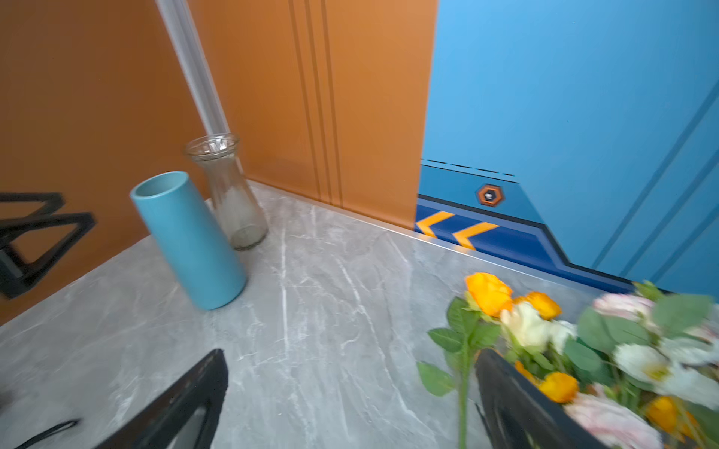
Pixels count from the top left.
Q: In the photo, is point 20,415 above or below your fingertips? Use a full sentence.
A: Point 20,415 appears below the fingertips in the photo.
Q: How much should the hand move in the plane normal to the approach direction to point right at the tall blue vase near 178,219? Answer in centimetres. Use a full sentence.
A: Aligning the claw with the tall blue vase near 178,219 in the end effector's frame takes 23.5 centimetres to the left and 7.2 centimetres down.
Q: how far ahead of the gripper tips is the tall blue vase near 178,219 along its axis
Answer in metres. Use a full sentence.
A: In the gripper's forward direction, the gap from the tips to the tall blue vase near 178,219 measures 0.252 metres.
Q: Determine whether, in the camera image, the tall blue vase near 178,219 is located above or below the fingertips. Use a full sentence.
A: The tall blue vase near 178,219 appears above the fingertips in the camera image.
